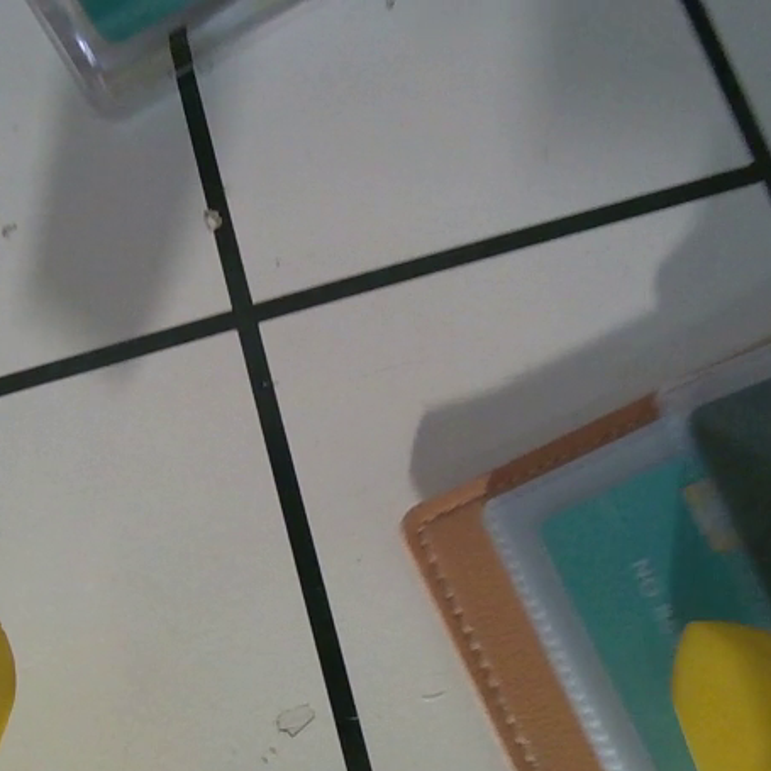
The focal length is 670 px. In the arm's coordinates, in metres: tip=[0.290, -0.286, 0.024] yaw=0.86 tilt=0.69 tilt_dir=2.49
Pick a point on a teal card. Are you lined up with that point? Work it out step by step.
Teal card: at (622, 576)
Going straight down, the gripper lands at: (345, 640)
Error right in the image: about 0.043 m
Error up in the image: about 0.010 m
Image right, in the arm's axes = (cos(yaw), sin(yaw)) = (cos(0.86), sin(0.86)) = (0.652, 0.758)
Image up, in the arm's axes = (-sin(yaw), cos(yaw)) = (-0.758, 0.652)
Move = error right * image right + error up * image up = 0.043 * (0.652, 0.758) + 0.010 * (-0.758, 0.652) = (0.020, 0.039) m
Target = tip + move = (0.290, -0.286) + (0.020, 0.039) = (0.310, -0.247) m
Distance to move = sqrt(0.020^2 + 0.039^2) = 0.044 m
Lined up (within 0.02 m)? 0.044 >= 0.02, so no
